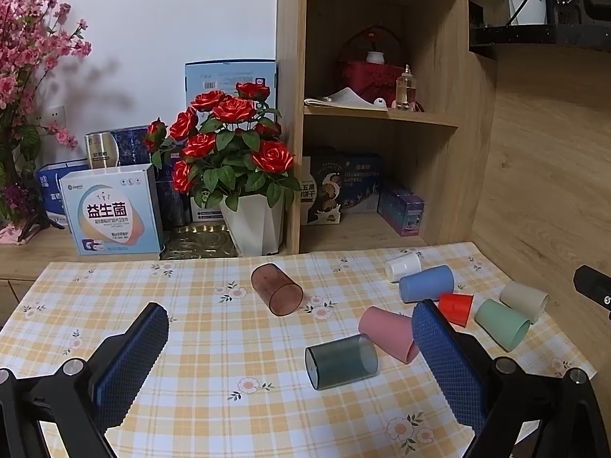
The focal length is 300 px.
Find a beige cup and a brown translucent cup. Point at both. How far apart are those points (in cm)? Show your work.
Beige cup: at (524, 301), depth ≈ 47.6 cm
Brown translucent cup: at (277, 289), depth ≈ 51.9 cm
Difference in the image plane ≈ 52.0 cm
Depth difference = 51.9 - 47.6 = 4.3 cm
Total distance = sqrt(difference in the image plane^2 + depth difference^2) = sqrt(52.0^2 + 4.3^2) = 52.2 cm
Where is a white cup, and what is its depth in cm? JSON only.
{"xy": [403, 267], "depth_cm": 61.4}
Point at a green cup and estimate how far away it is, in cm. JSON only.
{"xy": [502, 323], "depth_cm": 42.5}
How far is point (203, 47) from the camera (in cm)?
83.1
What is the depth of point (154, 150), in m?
0.665
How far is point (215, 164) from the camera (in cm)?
57.0
